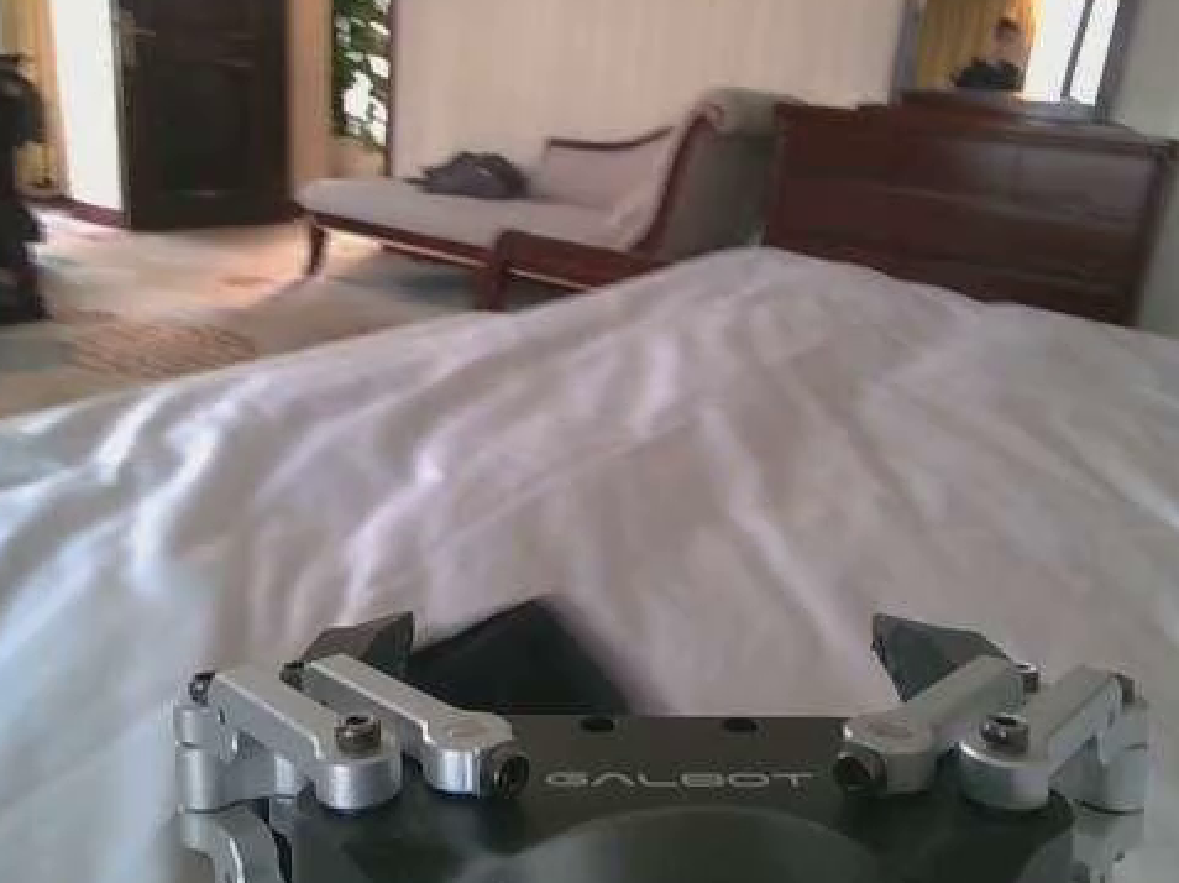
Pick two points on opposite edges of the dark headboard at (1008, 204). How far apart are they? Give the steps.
Actual span ≈ 110.9 cm
Endpoints: (779, 163), (1156, 232)
Span in pixels = √((1156 - 779)² + (232 - 163)²) = 383 px
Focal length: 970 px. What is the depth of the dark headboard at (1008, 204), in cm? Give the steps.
Depth = focal length × actual span / span in pixels = 970 × 110.9 / 383 = 280.9 cm
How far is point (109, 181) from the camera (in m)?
4.425
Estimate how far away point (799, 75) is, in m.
3.494
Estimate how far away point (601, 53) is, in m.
3.903
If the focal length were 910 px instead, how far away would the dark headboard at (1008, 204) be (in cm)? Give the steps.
Depth = focal length × actual span / span in pixels = 910 × 110.9 / 383 = 263.5 cm
